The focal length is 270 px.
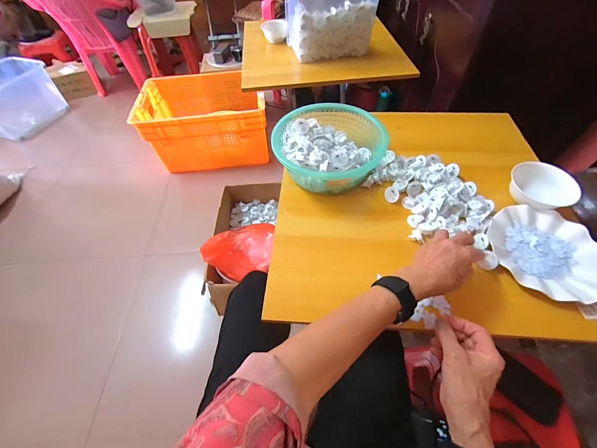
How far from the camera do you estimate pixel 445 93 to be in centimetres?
86.8

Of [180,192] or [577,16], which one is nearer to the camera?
[577,16]

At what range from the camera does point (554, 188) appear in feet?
1.70

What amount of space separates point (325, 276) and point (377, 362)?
6.82 inches

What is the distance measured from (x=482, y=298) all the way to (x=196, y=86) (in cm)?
155.5

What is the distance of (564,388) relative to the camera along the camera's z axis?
0.74 m

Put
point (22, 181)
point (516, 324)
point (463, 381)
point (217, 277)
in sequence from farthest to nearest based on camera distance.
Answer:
1. point (22, 181)
2. point (217, 277)
3. point (516, 324)
4. point (463, 381)

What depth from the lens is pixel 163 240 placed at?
1.27 meters

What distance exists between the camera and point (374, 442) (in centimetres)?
41.2

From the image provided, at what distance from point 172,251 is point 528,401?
132.1cm

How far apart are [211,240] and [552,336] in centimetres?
75.6

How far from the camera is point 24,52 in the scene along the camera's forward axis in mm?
1831

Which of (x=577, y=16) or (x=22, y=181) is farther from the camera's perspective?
(x=22, y=181)

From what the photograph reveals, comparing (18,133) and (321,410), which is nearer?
(321,410)

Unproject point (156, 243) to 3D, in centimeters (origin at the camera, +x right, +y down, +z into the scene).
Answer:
(-66.0, 8.8, 123.4)

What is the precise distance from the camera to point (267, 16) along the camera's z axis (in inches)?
54.82

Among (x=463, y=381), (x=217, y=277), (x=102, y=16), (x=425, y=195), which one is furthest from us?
(x=102, y=16)

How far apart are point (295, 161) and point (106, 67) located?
2.29 metres

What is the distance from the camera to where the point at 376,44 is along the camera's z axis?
3.442ft

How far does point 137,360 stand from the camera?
97.3 cm

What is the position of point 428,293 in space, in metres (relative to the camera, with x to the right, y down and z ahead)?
(0.171, 0.091, 0.349)

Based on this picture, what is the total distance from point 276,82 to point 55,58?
185.5cm

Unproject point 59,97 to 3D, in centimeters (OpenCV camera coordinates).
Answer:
(-152.1, -80.7, 169.5)
